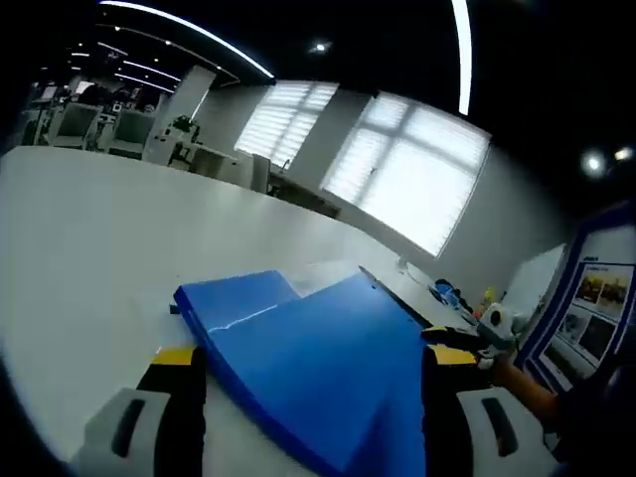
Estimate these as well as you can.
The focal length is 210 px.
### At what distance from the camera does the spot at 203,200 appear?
0.408 m

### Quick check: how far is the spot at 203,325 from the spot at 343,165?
2.788 m

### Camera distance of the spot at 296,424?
0.086 m

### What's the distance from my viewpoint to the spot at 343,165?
2.591 m

